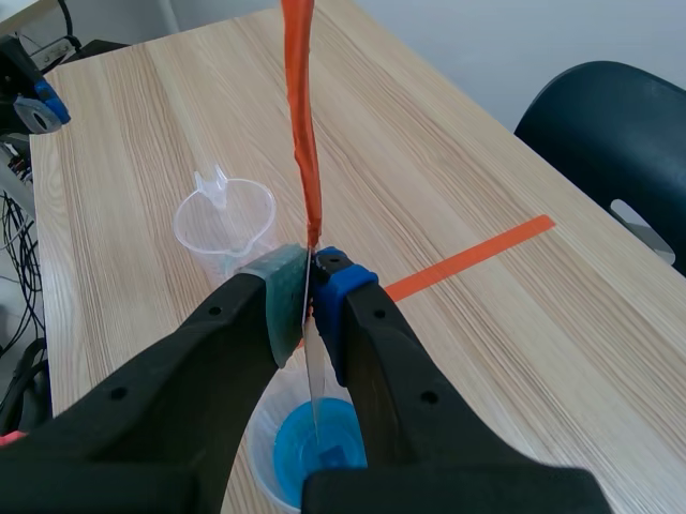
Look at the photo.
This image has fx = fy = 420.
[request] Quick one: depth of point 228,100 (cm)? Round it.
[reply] approximately 63 centimeters
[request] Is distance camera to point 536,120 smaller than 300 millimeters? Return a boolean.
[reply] false
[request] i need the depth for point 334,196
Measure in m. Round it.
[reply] approximately 0.51 meters
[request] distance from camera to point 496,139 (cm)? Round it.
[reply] approximately 55 centimeters
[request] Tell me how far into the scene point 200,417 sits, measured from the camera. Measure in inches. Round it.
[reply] approximately 3 inches
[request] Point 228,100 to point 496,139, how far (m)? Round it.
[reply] approximately 0.39 meters
